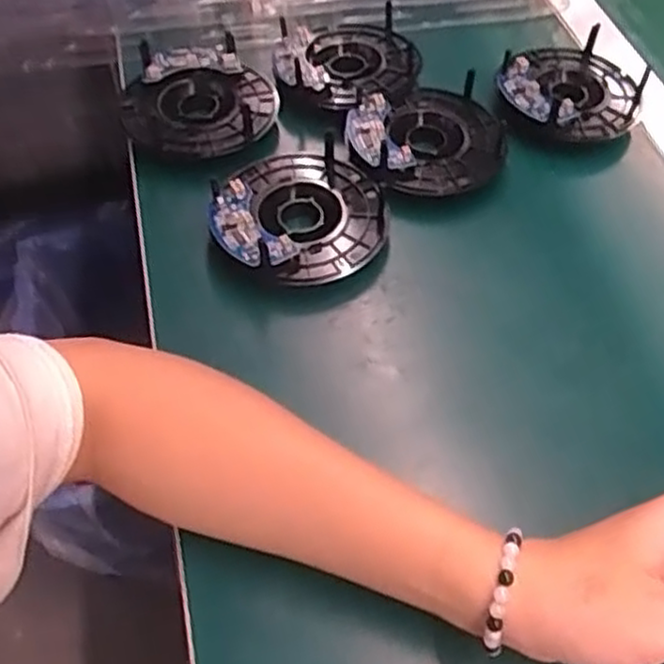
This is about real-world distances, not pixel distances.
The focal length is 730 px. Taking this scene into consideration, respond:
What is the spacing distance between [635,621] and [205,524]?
0.176 metres

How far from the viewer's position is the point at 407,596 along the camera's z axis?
286 mm

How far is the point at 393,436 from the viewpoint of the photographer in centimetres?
36.2

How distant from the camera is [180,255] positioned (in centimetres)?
43.9

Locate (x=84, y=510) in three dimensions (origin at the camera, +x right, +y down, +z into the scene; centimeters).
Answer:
(-27.2, 19.8, 84.4)

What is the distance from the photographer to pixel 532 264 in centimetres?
42.5

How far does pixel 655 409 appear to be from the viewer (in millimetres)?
365

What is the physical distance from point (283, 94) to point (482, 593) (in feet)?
1.174

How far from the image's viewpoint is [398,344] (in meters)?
0.394

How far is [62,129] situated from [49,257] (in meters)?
0.200

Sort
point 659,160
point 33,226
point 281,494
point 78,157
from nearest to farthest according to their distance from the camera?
point 281,494 < point 659,160 < point 78,157 < point 33,226

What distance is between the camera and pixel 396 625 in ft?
1.002

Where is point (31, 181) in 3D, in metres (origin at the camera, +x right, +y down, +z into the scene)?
(-0.410, -0.208, 1.030)

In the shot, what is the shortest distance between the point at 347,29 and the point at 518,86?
141 millimetres

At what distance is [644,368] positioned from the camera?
1.259ft

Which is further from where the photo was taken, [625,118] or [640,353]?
[625,118]

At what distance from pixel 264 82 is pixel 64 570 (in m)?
0.766

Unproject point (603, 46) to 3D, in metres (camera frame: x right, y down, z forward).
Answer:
(0.246, -0.258, 0.634)

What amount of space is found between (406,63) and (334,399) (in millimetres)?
261

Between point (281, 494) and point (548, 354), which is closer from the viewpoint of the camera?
point (281, 494)

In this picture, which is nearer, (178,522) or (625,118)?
(178,522)

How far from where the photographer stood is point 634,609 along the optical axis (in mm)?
238

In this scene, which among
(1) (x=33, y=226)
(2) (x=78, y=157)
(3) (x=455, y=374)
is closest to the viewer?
(3) (x=455, y=374)
